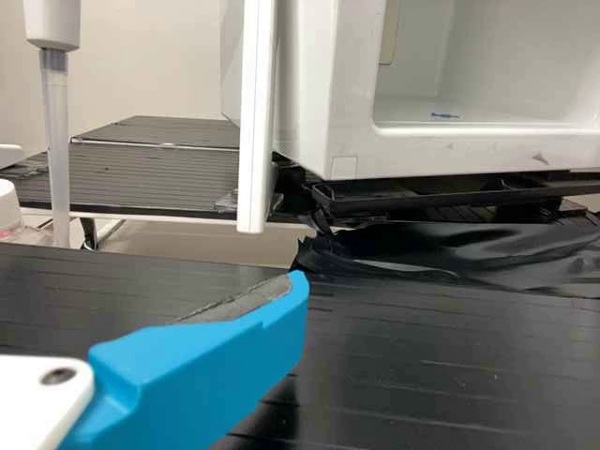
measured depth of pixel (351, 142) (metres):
0.25
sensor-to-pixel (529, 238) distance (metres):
0.28
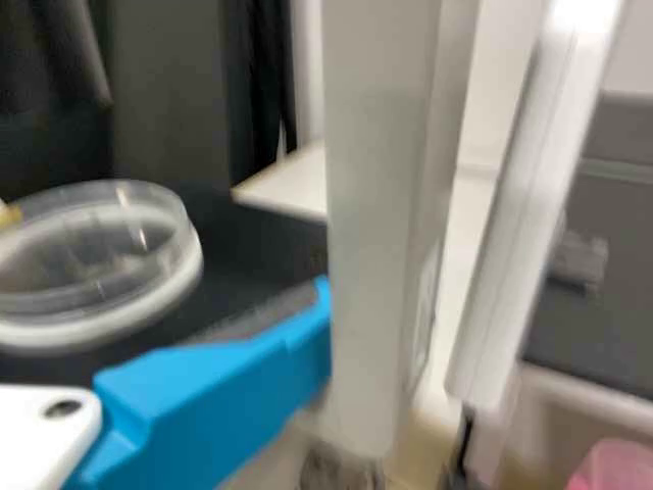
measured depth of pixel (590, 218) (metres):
0.27
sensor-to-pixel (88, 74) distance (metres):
0.15
